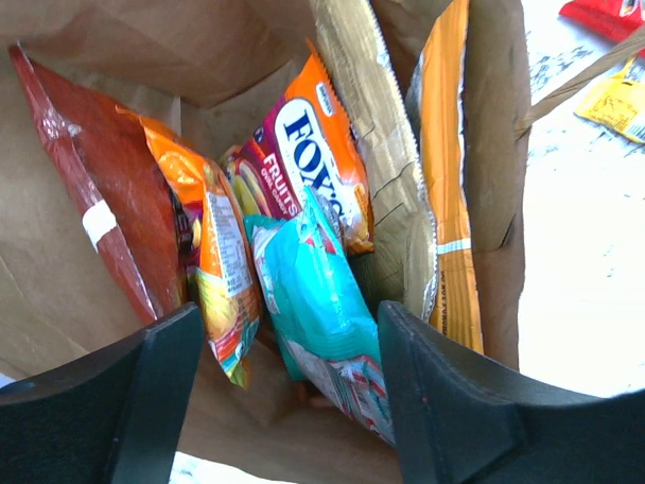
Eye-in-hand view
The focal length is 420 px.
Question: How far is the orange packet at [222, 266] from my fingertips?
Answer: 92 millimeters

Question: Give the horizontal offset in the image from the fingertips to the yellow packet at [615, 104].
Answer: right by 275 millimeters

Question: Advance the TCP 140 millimeters along its approach direction: would it remain short of the yellow packet at [615, 104]? Return a boolean.
Answer: true

